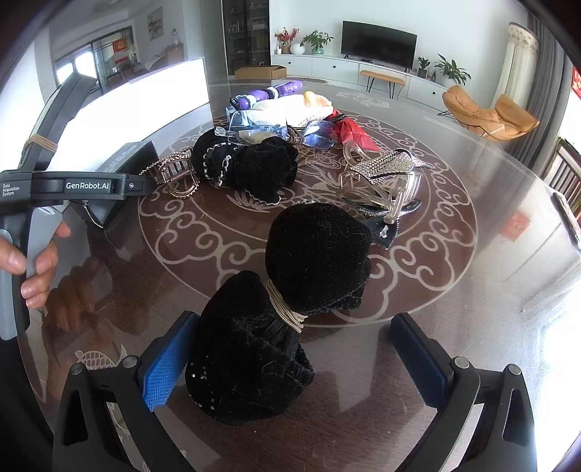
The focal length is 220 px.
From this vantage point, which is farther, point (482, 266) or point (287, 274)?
point (482, 266)

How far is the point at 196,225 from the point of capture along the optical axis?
0.16 metres

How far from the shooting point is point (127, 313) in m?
0.12

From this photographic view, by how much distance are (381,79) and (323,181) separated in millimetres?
2516

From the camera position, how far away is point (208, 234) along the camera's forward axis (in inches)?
6.04

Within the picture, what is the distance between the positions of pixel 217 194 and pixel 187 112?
29.0cm

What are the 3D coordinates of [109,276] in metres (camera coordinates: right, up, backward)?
(-0.145, -0.021, -0.130)

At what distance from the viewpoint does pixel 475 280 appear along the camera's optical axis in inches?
5.06

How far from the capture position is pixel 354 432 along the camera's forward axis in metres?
0.08

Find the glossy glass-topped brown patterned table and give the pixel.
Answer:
[453, 290]

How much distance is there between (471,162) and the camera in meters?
0.24

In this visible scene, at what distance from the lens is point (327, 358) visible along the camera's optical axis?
0.10m

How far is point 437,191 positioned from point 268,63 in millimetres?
3363

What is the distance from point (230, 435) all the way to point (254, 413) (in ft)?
0.10

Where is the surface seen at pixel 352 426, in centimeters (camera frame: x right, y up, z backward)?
(2.9, -8.8, -8.2)

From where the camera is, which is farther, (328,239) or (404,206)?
(404,206)

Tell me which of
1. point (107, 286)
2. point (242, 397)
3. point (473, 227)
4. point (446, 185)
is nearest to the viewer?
point (242, 397)

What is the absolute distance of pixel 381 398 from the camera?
91mm
